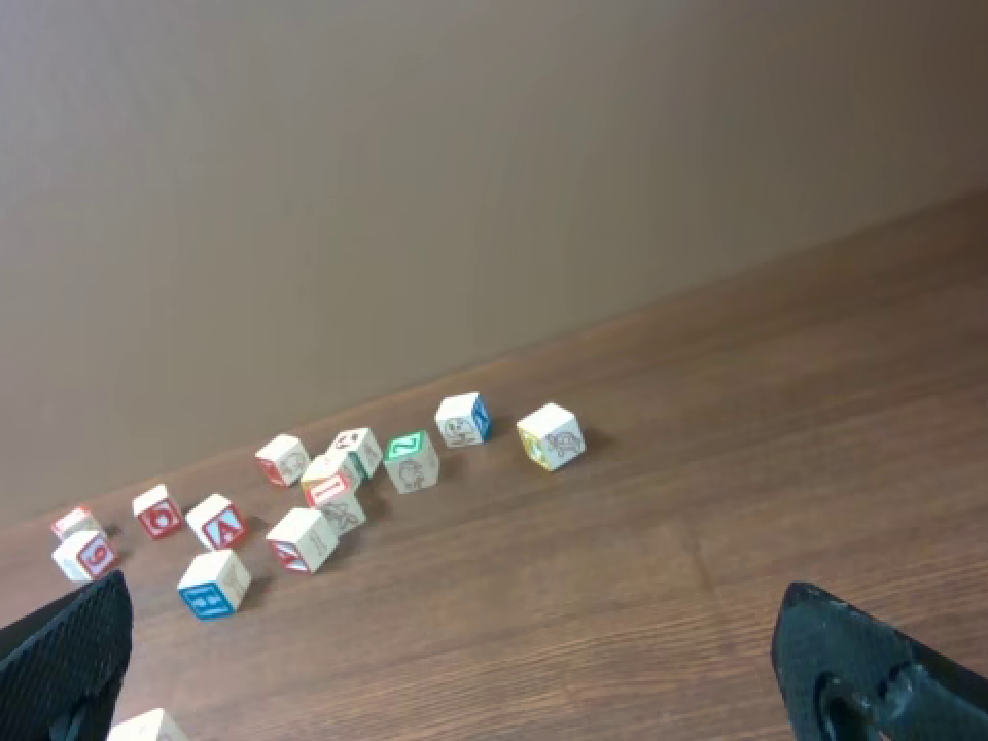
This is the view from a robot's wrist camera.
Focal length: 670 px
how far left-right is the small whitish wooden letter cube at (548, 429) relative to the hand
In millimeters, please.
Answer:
61 millimeters right
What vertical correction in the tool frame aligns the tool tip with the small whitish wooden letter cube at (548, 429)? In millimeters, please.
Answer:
150 millimeters down
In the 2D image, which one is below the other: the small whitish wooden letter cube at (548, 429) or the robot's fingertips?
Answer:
the robot's fingertips
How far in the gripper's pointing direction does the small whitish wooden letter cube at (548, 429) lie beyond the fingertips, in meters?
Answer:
0.316 meters
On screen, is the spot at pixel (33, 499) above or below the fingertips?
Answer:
above
